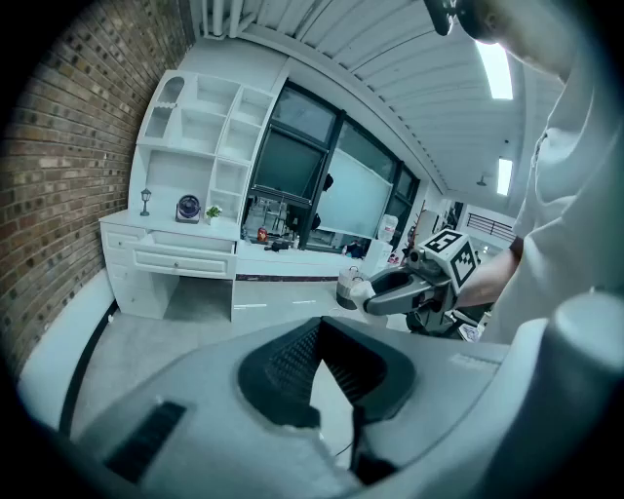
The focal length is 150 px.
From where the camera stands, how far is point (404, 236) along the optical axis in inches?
127.81

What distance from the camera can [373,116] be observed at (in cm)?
161.7

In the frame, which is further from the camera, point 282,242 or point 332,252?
point 332,252

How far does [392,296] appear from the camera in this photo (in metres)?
0.187

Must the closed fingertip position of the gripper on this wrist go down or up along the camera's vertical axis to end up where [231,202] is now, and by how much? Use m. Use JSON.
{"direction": "up", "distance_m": 0.517}

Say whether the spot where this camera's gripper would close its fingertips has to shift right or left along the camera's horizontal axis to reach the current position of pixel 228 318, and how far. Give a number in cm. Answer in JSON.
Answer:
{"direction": "left", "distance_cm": 76.9}

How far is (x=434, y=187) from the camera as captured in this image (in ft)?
9.673

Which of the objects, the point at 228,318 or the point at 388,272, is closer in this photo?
the point at 388,272

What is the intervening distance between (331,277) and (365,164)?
2.006 metres

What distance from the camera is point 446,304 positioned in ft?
0.533

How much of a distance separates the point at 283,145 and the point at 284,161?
0.658ft

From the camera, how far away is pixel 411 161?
2383 mm

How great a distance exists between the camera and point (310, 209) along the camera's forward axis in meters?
2.046

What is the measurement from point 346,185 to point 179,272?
7.667 feet

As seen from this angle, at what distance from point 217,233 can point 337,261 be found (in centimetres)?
183.9

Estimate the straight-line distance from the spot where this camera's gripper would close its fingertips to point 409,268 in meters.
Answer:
0.196

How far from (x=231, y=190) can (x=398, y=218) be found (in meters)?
3.267

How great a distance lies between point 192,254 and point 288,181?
1.570 m

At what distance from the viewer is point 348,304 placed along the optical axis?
174.7cm

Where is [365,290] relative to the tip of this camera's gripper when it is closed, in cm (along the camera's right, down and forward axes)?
(6.4, 0.9, 9.2)

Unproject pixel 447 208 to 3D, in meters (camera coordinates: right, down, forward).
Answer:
(4.114, -1.249, 3.590)

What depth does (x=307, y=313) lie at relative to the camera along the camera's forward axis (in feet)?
4.935

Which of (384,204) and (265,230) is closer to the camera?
(265,230)

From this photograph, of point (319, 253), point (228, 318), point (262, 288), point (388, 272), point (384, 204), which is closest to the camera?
point (388, 272)

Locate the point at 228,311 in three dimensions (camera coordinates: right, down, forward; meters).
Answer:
(-0.802, 0.590, 1.187)

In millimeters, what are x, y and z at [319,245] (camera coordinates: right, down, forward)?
(72, -49, 2506)

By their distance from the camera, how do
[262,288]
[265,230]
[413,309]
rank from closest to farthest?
1. [413,309]
2. [262,288]
3. [265,230]
